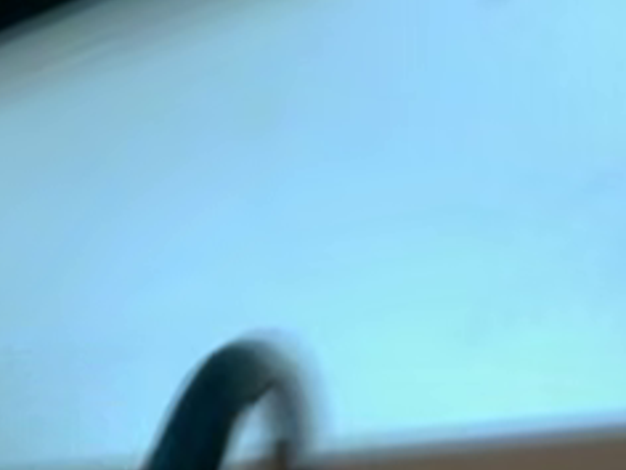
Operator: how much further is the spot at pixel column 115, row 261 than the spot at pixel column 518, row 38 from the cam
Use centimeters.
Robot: Close to 12.3 centimeters.
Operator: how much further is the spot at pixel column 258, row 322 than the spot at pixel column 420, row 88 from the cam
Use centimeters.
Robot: Close to 10.8 centimeters.
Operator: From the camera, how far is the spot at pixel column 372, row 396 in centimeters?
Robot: Roughly 68.8 centimeters from the viewpoint.
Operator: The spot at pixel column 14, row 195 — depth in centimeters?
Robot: Roughly 64.5 centimeters from the viewpoint.
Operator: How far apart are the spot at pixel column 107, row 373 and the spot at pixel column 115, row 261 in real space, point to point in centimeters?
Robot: I get 11.8 centimeters.
